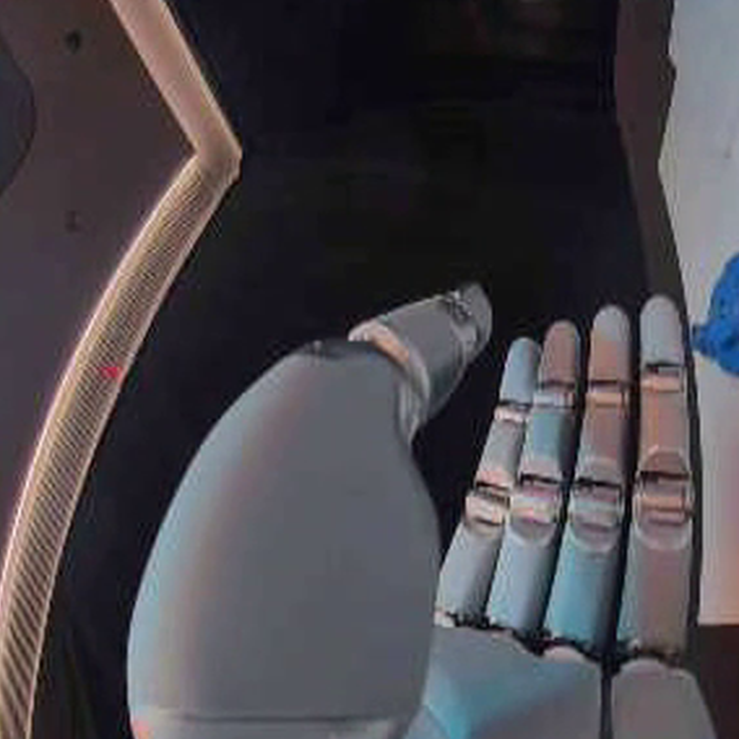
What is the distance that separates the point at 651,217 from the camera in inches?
13.70

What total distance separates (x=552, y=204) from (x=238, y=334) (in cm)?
98.5

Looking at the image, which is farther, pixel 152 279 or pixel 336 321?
pixel 152 279

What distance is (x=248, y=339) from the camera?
3.585 ft

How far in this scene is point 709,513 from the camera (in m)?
0.163

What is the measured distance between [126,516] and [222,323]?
0.684 m

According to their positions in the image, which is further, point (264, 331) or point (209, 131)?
point (209, 131)

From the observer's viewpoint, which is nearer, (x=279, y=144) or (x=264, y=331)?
(x=264, y=331)

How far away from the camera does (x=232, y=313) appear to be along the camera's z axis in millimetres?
1179

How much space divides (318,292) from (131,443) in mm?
904

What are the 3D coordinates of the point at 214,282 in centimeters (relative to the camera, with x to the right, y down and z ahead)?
(-60.1, -27.8, 130.4)

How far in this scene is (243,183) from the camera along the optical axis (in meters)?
1.512

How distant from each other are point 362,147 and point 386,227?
385mm

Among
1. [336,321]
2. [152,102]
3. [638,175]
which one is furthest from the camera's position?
[152,102]

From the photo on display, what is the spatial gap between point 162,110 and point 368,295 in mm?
1413

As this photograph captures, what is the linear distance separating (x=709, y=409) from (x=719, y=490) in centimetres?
5.6

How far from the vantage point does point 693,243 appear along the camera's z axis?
225mm

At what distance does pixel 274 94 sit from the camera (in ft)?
4.453

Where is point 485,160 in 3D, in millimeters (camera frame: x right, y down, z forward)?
(328, -507, 952)

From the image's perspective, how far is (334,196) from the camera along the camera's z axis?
46.19 inches

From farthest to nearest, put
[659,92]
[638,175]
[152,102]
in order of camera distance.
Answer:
[152,102]
[638,175]
[659,92]

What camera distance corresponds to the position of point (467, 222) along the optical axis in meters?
0.899

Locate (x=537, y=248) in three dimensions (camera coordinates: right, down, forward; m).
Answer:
(0.397, -0.244, 0.776)
